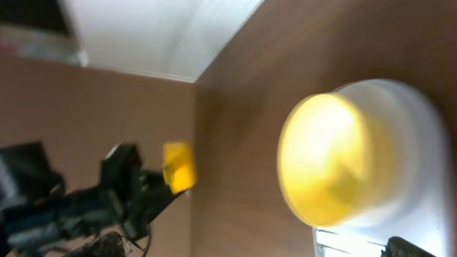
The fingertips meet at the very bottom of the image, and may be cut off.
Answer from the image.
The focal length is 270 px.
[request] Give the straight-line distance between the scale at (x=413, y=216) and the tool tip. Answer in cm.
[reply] approx 18.4 centimetres
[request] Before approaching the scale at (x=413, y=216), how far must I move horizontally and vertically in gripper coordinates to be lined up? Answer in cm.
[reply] 12.9 centimetres right and 7.2 centimetres down
